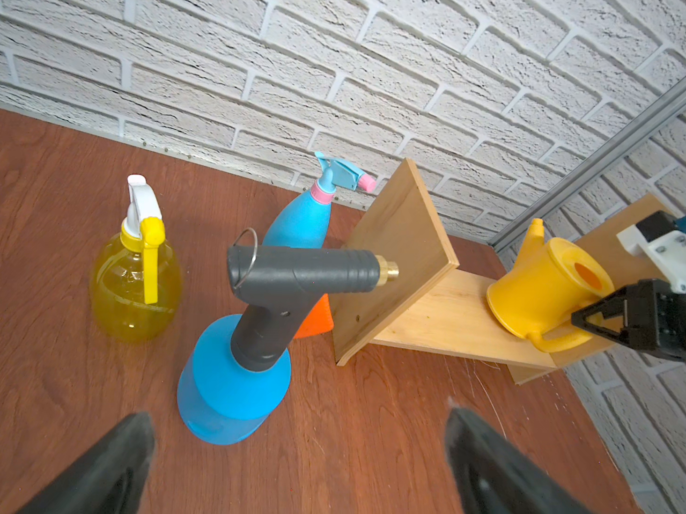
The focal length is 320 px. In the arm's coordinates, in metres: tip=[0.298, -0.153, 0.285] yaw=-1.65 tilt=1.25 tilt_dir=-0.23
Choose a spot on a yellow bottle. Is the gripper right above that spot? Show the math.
Yellow bottle: pixel (148, 256)
Where the gripper would land: (179, 511)
Offset right in the picture ≈ -0.075 m
Offset up in the picture ≈ 0.129 m
Picture right, in the arm's axes = (cos(yaw), sin(yaw)) = (cos(-1.65), sin(-1.65)) = (-0.079, -0.997)
Picture up, in the arm's axes = (-sin(yaw), cos(yaw)) = (0.997, -0.079)
Move = offset right × picture right + offset up × picture up = -0.075 × (-0.079, -0.997) + 0.129 × (0.997, -0.079) = (0.135, 0.065) m
Target = tip + move = (0.298, -0.153) + (0.135, 0.065) = (0.433, -0.088) m
Distance to move = √(0.135² + 0.065²) = 0.150 m
Lined up (within 0.02 m)? 0.150 ≥ 0.02, so no
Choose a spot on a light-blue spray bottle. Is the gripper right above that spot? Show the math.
Light-blue spray bottle: pixel (298, 229)
Where the gripper would land: (179, 511)
Offset right in the picture ≈ 0.073 m
Offset up in the picture ≈ 0.272 m
Picture right, in the arm's axes = (cos(yaw), sin(yaw)) = (cos(-1.65), sin(-1.65)) = (-0.079, -0.997)
Picture up, in the arm's axes = (-sin(yaw), cos(yaw)) = (0.997, -0.079)
Move = offset right × picture right + offset up × picture up = 0.073 × (-0.079, -0.997) + 0.272 × (0.997, -0.079) = (0.265, -0.094) m
Target = tip + move = (0.298, -0.153) + (0.265, -0.094) = (0.563, -0.247) m
Distance to move = √(0.265² + (-0.094)²) = 0.281 m
Lined up (within 0.02 m)? 0.281 ≥ 0.02, so no
